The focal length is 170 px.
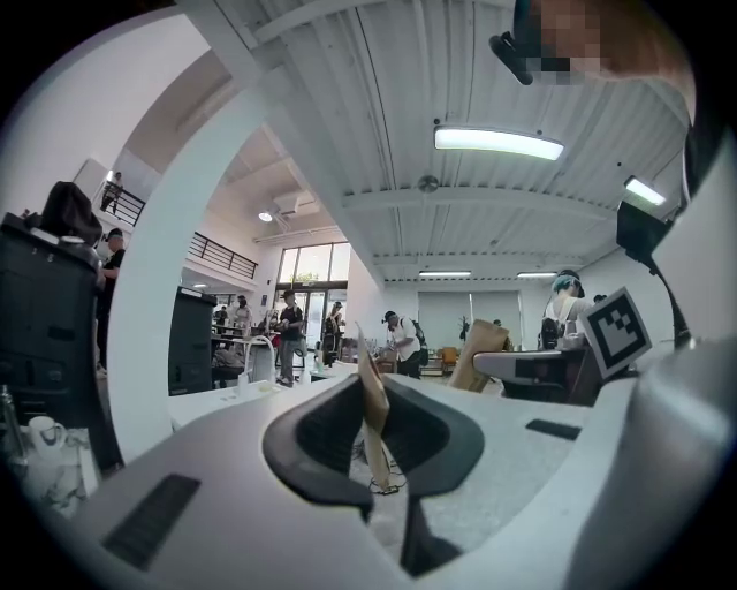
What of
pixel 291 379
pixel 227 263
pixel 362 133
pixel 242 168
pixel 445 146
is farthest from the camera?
pixel 227 263

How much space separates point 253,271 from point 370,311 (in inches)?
208.03

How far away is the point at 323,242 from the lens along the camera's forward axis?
6450mm

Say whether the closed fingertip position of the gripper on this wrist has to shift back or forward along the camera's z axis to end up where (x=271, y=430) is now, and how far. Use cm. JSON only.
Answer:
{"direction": "back", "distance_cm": 6.0}

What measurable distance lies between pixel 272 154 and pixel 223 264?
13.434 feet

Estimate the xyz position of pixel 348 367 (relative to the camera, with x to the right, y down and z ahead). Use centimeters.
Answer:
(-22.4, 85.4, 192.2)

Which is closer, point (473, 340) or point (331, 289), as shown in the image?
point (473, 340)

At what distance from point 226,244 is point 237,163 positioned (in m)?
2.922

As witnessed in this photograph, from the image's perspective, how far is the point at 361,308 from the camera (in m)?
5.439

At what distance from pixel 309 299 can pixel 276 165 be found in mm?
4458

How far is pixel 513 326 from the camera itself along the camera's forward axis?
416.6 centimetres

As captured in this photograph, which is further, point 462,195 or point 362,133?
point 462,195

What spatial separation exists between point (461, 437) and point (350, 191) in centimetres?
240.7

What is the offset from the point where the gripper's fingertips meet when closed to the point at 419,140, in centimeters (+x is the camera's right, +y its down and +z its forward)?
(48.0, -149.6, 117.0)

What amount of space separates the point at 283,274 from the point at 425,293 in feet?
17.536

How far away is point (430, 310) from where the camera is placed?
16.211 ft

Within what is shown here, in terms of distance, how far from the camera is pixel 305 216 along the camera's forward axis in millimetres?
5960

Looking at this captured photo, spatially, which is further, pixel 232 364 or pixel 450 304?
pixel 450 304

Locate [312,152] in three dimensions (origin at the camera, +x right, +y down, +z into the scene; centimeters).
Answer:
(-49.3, -126.7, 127.2)

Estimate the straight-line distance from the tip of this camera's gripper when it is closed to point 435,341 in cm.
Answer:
515.9

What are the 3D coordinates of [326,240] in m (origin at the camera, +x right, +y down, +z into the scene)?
(-1.575, -2.043, 6.399)

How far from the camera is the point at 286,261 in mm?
6679

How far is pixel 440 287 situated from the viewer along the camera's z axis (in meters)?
4.957

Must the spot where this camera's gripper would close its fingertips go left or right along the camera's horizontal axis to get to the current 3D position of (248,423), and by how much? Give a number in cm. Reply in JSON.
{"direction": "left", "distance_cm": 5.5}

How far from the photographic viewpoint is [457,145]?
102.7cm

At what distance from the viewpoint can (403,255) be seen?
3695 mm

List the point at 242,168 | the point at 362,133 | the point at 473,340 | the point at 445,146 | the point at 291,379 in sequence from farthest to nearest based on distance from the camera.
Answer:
the point at 242,168
the point at 291,379
the point at 362,133
the point at 445,146
the point at 473,340
